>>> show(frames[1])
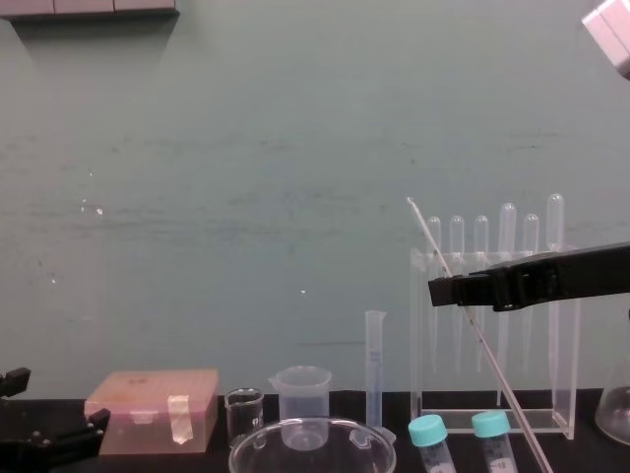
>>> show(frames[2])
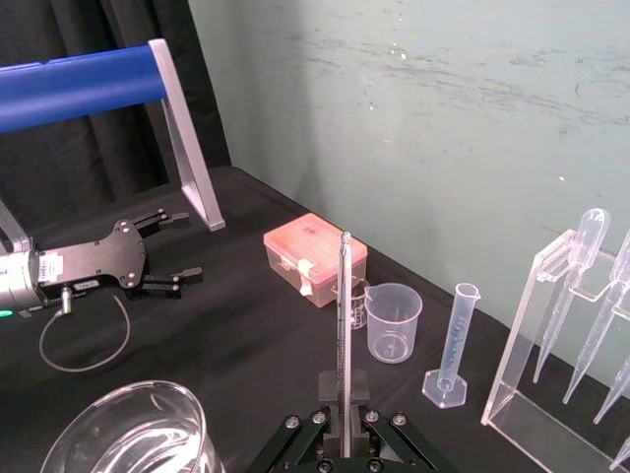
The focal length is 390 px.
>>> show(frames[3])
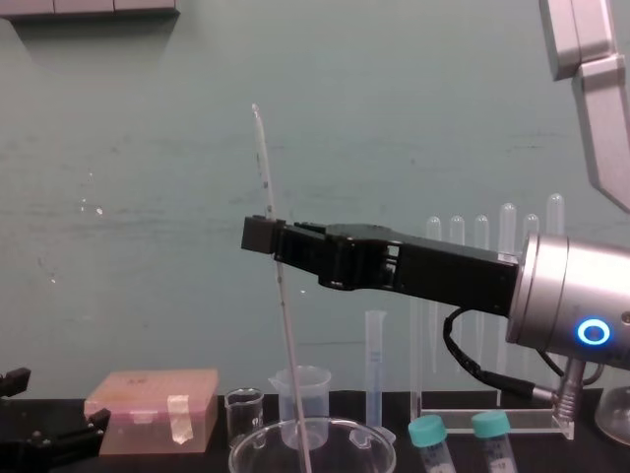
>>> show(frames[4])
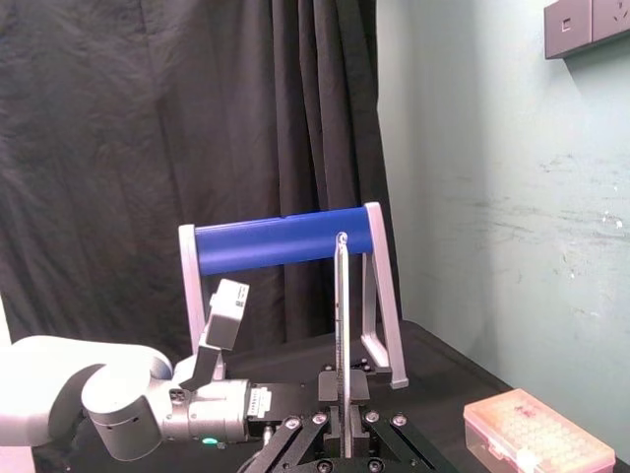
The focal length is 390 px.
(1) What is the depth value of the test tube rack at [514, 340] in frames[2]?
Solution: 27.7cm
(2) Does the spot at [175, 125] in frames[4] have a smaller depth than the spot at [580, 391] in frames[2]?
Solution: no
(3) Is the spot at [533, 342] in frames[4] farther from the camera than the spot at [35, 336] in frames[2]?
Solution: yes
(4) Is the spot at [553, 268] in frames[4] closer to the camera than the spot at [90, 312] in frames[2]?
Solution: no
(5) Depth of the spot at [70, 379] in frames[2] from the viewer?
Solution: 41.9cm
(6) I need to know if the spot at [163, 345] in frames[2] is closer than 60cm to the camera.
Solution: yes
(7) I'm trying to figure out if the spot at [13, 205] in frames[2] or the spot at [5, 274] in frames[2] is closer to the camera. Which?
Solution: the spot at [5, 274] in frames[2]
